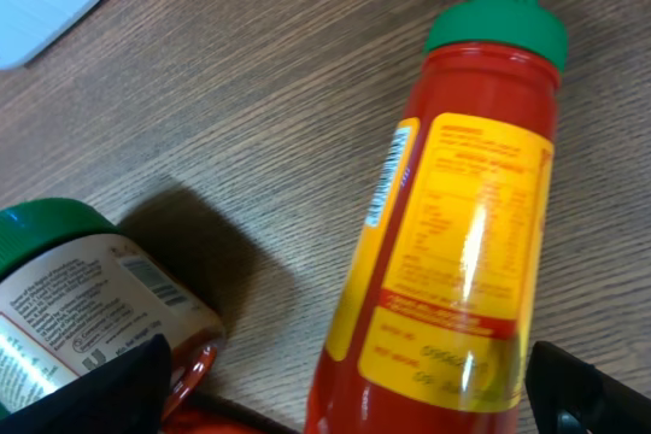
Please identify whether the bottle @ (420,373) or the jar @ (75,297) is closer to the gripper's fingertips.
The bottle
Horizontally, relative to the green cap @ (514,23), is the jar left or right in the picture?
Left
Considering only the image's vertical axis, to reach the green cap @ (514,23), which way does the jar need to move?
Up
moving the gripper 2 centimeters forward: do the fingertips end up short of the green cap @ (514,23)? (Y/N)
Y
